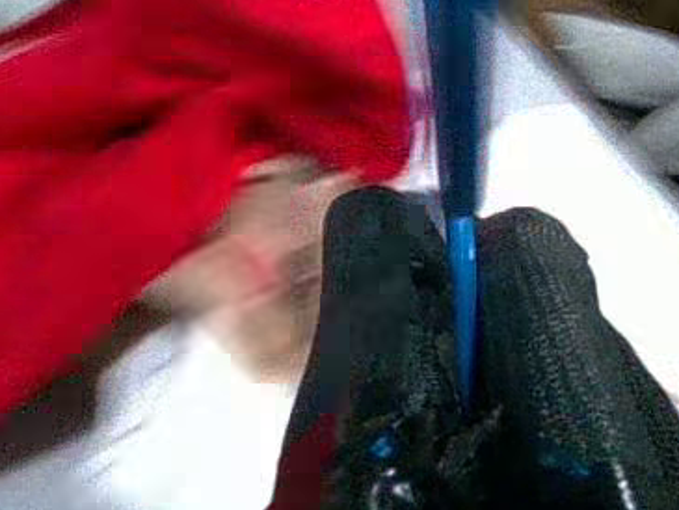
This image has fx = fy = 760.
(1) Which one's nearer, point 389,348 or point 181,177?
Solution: Point 389,348
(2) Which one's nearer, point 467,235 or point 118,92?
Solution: Point 467,235
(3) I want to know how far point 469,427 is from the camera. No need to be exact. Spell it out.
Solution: Sixty-five millimetres
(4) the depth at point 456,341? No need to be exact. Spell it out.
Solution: Seventy-one millimetres
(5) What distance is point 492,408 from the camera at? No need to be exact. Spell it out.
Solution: Sixty-seven millimetres
